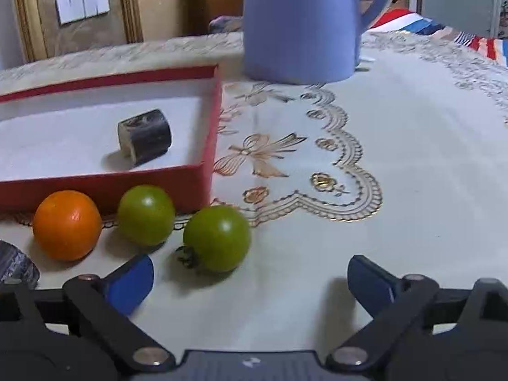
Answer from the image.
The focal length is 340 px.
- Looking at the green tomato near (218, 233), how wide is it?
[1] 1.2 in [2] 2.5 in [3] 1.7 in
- 1
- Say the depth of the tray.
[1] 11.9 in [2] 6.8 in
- 1
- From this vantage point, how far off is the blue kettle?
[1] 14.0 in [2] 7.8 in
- 1
